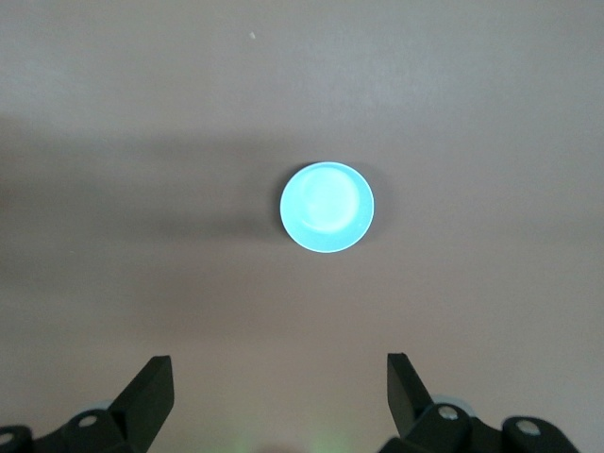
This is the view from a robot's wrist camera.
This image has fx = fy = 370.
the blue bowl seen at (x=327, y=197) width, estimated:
5 in
